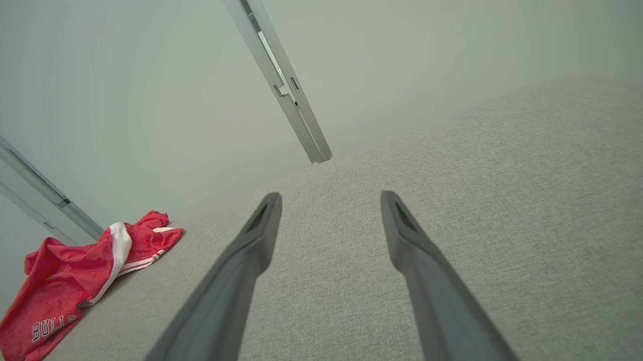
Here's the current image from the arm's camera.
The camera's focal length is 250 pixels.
Need depth of the shirt at column 76, row 281 from the camera. (in cm) Close to 39.3 cm.
is the surface at column 249, row 230 behind the surface at column 353, row 248 depth-wise
(Y/N) N
distance from camera to the surface at column 302, row 313? (in cm) Approximately 22.6 cm.
What's the depth of the surface at column 47, row 51 in this frame? (in cm) Around 66.8 cm.
How far back from the lens is the surface at column 439, row 173? (in cm) I'd say 30.0 cm.
The surface at column 86, row 248 is how far from the camera? (in cm) Estimated at 41.3 cm.
What distance separates the surface at column 72, row 195 from the camera? (in cm) 94.9 cm from the camera.
Not the pixel distance, the real one: how far is the shirt at column 76, row 281 from the surface at column 86, row 248? (in cm) They're about 5.4 cm apart.
